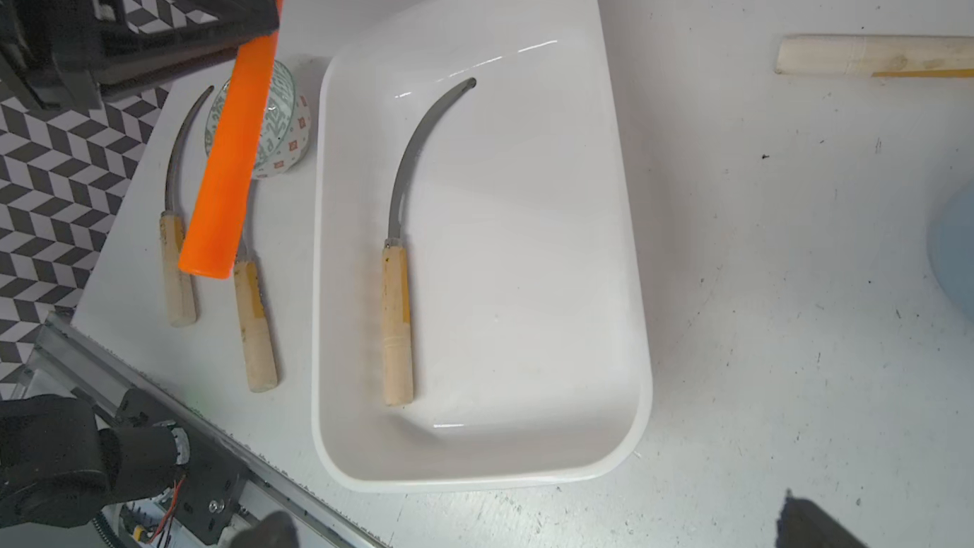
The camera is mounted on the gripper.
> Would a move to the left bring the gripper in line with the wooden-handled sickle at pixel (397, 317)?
Yes.
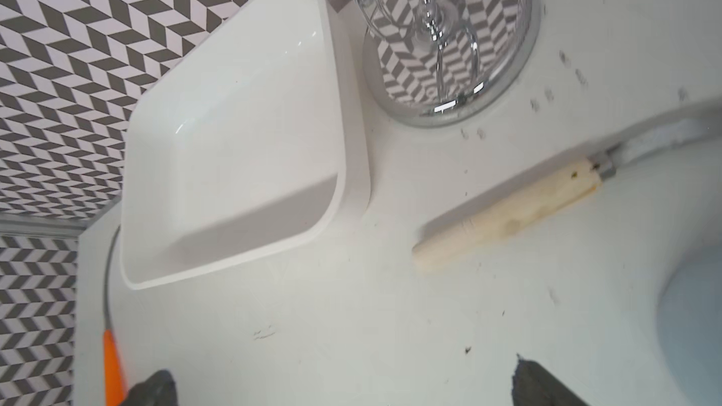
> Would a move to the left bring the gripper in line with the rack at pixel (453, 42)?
No.
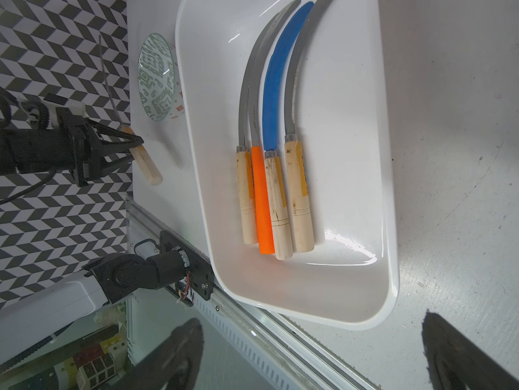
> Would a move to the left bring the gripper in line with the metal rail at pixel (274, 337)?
Yes.
